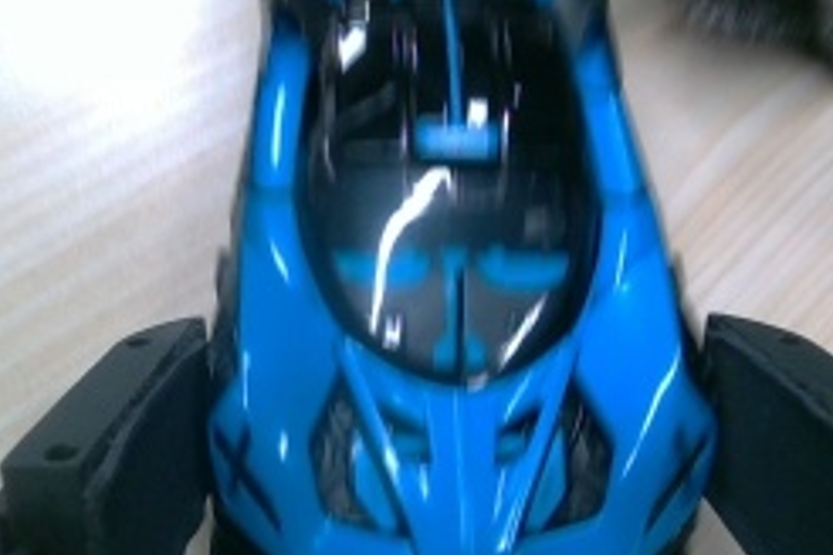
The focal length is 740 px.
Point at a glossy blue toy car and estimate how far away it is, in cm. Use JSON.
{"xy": [458, 424], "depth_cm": 8.0}
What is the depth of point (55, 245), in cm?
13.3
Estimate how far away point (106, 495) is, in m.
0.064
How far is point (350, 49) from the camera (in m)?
0.097
